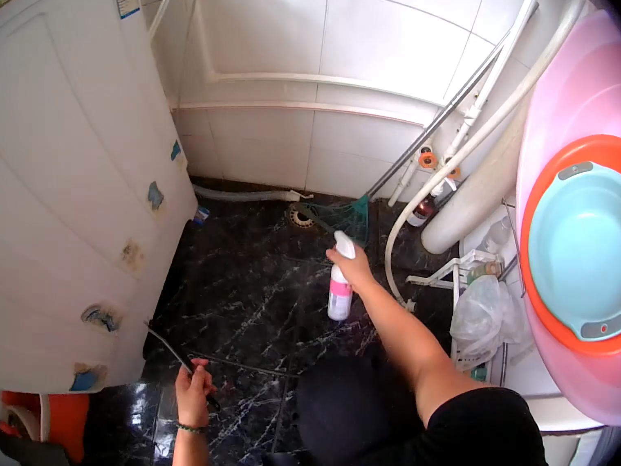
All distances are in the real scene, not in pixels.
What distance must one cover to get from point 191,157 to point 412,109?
27.08 inches

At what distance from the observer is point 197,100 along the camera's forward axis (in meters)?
0.516

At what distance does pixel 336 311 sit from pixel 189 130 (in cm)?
66.0

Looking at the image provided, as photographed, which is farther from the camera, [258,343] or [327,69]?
[258,343]

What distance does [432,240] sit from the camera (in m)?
0.742

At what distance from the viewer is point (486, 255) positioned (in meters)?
0.550

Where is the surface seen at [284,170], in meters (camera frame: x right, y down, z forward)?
(-0.081, -0.200, 0.788)

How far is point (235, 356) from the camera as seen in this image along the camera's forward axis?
23.50 inches

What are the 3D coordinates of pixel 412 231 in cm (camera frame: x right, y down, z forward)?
(34.6, -0.3, 80.5)

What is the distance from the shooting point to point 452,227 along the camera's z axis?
0.645 meters

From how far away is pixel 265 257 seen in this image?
2.458ft

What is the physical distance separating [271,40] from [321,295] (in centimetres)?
67.0

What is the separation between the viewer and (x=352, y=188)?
83.1 centimetres

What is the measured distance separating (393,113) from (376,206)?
1.188ft

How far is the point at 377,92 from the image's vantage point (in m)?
0.509

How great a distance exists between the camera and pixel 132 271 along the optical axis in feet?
1.433

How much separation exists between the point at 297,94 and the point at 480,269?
646mm

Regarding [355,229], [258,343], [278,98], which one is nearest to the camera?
[278,98]

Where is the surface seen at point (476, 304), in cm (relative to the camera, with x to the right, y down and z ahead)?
(37.7, 16.0, 46.2)

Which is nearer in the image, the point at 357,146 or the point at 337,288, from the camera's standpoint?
the point at 337,288

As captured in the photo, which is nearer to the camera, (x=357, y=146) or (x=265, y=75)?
(x=265, y=75)

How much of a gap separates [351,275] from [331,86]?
42.7 cm

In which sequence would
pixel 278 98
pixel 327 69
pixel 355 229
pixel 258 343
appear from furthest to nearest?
pixel 355 229, pixel 258 343, pixel 278 98, pixel 327 69
